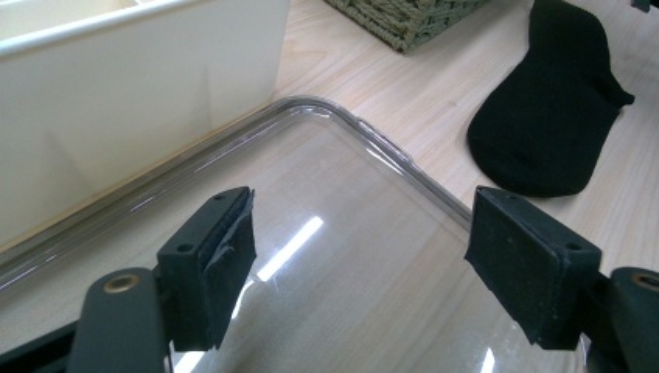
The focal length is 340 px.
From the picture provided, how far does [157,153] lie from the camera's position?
147 mm

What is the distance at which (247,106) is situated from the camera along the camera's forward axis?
17.7cm

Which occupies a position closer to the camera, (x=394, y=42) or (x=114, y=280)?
(x=114, y=280)

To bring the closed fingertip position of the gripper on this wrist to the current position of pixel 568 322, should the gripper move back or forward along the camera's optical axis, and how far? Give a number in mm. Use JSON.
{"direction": "back", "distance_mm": 44}

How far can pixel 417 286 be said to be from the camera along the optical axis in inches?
5.94

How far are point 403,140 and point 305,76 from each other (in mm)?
74

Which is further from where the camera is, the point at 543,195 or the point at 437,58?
the point at 437,58

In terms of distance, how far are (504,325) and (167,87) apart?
0.563 ft

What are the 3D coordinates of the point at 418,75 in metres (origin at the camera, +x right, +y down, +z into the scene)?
(0.064, -0.078, 0.238)

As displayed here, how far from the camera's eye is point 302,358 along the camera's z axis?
0.415ft

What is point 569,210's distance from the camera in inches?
7.75

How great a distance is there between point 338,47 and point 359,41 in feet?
0.066

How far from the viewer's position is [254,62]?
0.507 feet

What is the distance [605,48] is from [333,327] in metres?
0.345

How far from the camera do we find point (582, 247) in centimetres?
6.6

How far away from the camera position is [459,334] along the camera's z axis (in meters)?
0.143

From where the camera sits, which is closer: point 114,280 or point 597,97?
point 114,280

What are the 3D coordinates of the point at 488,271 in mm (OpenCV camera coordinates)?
(43, 23, 90)

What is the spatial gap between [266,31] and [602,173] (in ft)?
0.752

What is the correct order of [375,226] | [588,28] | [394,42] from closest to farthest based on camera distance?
1. [375,226]
2. [394,42]
3. [588,28]

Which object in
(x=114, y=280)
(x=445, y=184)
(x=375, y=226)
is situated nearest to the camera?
(x=114, y=280)

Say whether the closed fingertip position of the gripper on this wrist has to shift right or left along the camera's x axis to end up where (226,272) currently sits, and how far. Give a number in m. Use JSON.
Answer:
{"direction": "left", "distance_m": 0.034}

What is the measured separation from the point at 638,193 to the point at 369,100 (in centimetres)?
18.5

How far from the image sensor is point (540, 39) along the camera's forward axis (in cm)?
29.4

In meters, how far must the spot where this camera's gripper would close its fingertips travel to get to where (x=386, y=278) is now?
0.054

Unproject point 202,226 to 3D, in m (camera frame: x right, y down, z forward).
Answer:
(-0.028, 0.009, 0.076)

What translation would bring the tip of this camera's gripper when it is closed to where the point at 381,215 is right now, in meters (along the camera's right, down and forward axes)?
(0.016, 0.008, 0.056)
